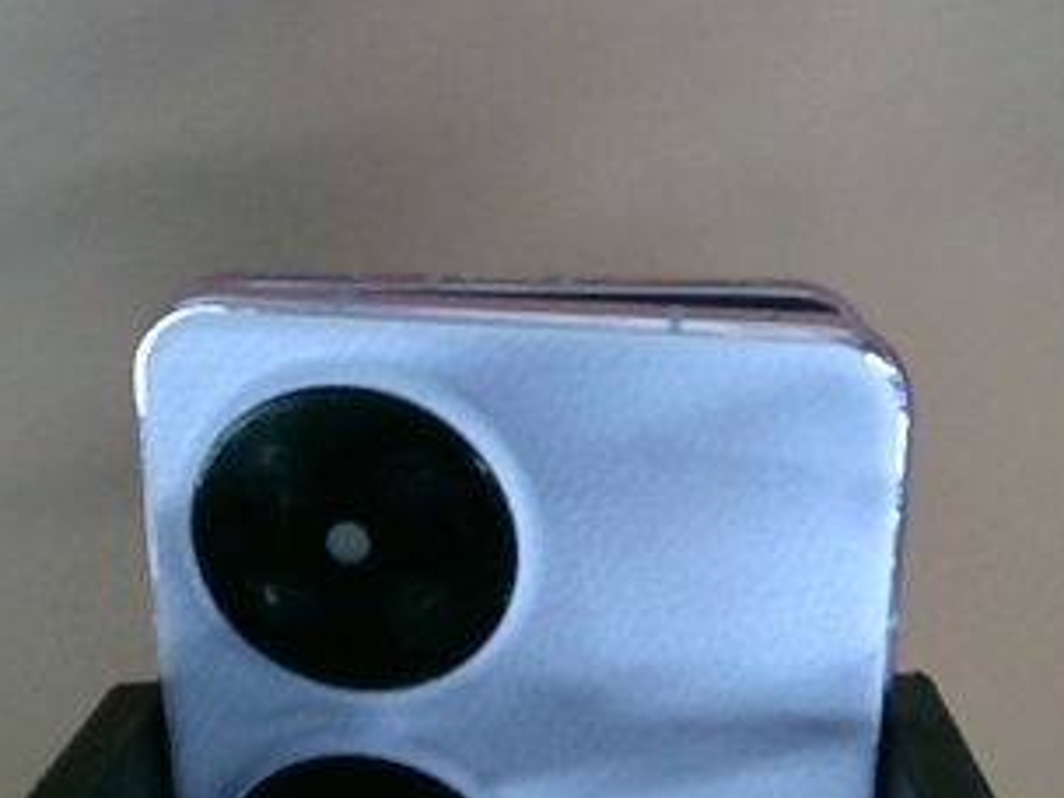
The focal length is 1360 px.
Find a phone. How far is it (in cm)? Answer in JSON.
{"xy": [523, 565], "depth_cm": 12.5}
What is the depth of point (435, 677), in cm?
12.9
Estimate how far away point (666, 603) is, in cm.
12.5
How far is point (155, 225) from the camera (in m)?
0.327
